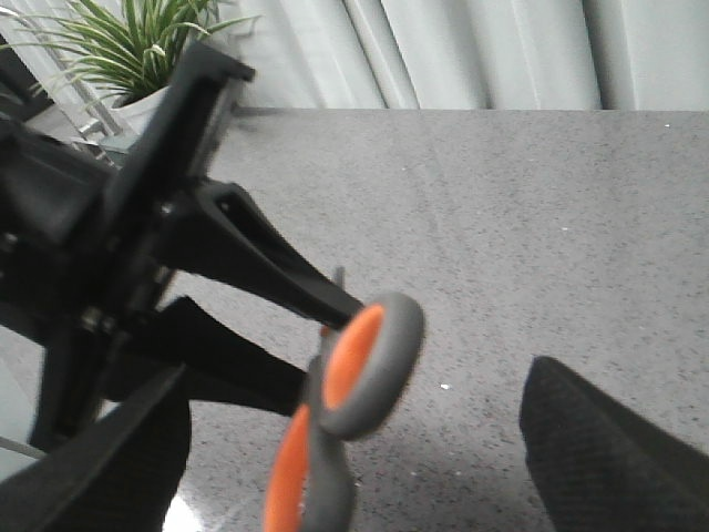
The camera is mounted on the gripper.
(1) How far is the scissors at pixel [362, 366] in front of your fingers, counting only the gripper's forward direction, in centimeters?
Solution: 1.9 centimetres
